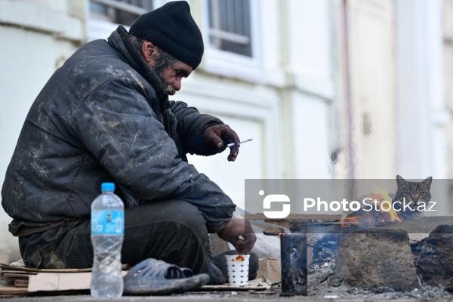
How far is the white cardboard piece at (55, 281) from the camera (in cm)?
599.2
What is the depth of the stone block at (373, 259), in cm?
635.9
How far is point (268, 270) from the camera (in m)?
8.045
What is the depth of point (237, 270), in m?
7.177
